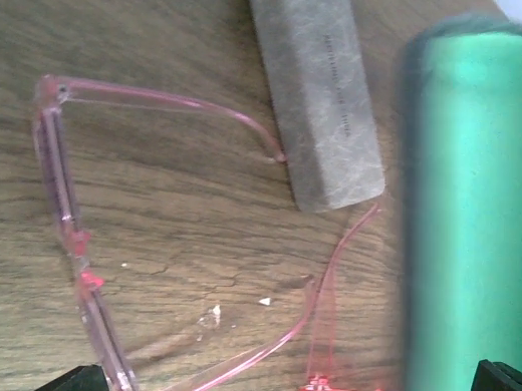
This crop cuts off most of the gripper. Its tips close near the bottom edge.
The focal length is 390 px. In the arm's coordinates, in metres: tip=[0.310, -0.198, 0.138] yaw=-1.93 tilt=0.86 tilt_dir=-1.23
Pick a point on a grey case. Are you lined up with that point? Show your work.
Grey case: at (309, 45)
Where the gripper would land if lowered straight down: (113, 332)
Offset right in the picture ≈ 0.102 m
Offset up in the picture ≈ 0.171 m
Picture right, in the arm's axes = (cos(yaw), sin(yaw)) = (cos(-1.93), sin(-1.93)) = (-0.352, -0.936)
Picture up, in the arm's axes = (-sin(yaw), cos(yaw)) = (0.936, -0.352)
Move = offset right × picture right + offset up × picture up = 0.102 × (-0.352, -0.936) + 0.171 × (0.936, -0.352) = (0.124, -0.156) m
New position = tip + move = (0.310, -0.198) + (0.124, -0.156) = (0.434, -0.354) m
Distance to move = √(0.124² + (-0.156)²) = 0.199 m
Lined up (within 0.02 m)? 0.199 ≥ 0.02, so no
